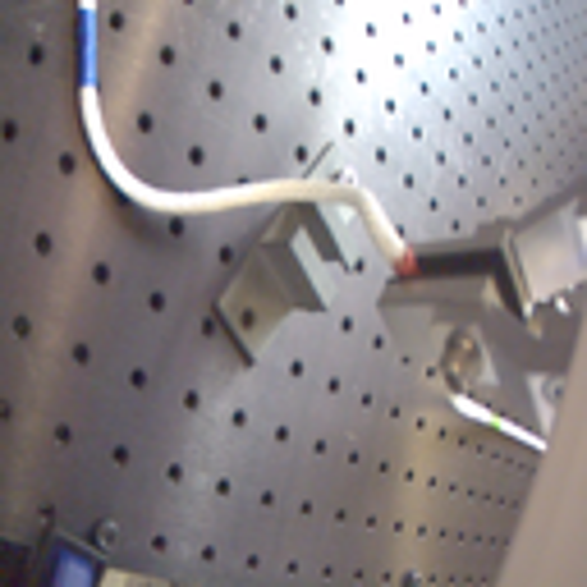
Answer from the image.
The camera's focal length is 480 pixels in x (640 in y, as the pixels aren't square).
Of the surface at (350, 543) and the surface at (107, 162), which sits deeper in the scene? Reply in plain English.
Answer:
That would be the surface at (350, 543).
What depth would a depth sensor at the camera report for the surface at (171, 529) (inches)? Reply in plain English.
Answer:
7.6 inches, roughly.
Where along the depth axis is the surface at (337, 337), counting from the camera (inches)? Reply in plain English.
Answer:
9.6 inches.
